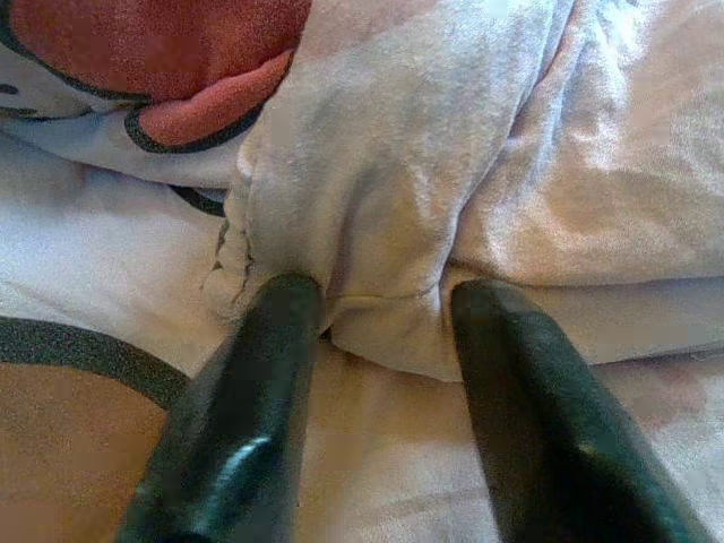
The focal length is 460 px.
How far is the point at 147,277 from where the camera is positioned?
0.349ft

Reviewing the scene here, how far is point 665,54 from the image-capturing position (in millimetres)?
115

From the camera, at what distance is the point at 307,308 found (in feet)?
0.288

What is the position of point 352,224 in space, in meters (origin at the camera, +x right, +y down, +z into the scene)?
(-0.001, -0.009, 0.097)

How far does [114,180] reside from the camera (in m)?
0.120

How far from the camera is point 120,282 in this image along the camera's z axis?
105mm

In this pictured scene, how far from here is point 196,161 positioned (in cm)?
9.6

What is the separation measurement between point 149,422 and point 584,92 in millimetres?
126

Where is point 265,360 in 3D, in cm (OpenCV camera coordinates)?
(-1.4, 1.4, 6.7)

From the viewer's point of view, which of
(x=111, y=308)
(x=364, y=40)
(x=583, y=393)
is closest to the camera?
(x=583, y=393)

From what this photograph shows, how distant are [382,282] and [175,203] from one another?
5.8 centimetres

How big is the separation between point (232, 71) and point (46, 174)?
0.066 m

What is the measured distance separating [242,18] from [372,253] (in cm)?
5.2

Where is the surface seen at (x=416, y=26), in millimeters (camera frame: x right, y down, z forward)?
(11, -43, 81)

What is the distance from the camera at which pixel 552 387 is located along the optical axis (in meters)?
0.062

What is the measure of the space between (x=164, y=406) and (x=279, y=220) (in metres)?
0.047

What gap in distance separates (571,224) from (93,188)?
120mm

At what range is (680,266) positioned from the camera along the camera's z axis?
0.094 meters

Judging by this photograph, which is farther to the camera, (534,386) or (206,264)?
(206,264)

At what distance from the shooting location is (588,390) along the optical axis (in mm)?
62

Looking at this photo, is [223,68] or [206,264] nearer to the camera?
[223,68]

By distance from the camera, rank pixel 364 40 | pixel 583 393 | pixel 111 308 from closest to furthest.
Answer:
pixel 583 393 < pixel 364 40 < pixel 111 308
